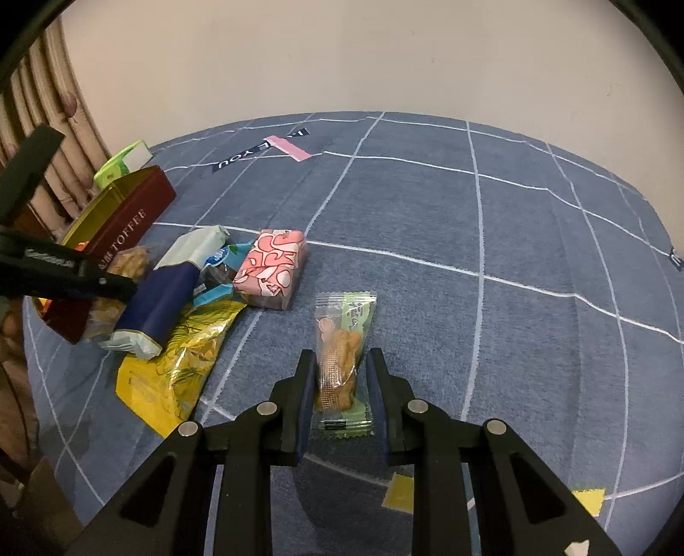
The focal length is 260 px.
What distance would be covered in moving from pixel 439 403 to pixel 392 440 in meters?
0.056

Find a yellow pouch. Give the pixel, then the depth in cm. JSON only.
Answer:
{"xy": [179, 364], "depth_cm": 12.2}

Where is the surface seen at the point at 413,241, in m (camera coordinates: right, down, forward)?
(0.049, -0.034, 0.173)

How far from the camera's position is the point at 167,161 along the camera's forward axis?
1.290 feet

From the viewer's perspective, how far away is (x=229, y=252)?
0.509 ft

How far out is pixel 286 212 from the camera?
211 mm

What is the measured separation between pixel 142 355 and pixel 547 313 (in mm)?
243

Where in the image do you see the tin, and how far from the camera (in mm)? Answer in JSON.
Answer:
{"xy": [128, 226], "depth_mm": 220}

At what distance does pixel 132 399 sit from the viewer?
0.386 feet

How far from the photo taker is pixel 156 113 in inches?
17.89

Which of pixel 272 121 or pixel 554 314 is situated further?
pixel 272 121

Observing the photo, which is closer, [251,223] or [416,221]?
[416,221]

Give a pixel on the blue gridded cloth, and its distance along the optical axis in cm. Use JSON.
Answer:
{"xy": [513, 235], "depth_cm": 16.4}

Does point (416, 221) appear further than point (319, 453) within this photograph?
Yes

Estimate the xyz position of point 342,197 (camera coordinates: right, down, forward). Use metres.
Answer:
(0.002, -0.079, 0.212)

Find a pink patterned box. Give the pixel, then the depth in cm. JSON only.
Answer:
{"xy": [271, 267], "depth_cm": 14.5}

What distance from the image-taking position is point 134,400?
0.384 feet

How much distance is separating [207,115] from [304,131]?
320 mm

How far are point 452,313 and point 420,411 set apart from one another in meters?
0.078

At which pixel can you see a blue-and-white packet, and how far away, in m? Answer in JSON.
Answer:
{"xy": [167, 299], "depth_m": 0.138}

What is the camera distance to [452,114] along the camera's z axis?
0.977 feet

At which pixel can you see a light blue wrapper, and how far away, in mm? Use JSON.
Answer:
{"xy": [220, 256], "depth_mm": 152}

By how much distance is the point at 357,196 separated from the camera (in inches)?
8.25
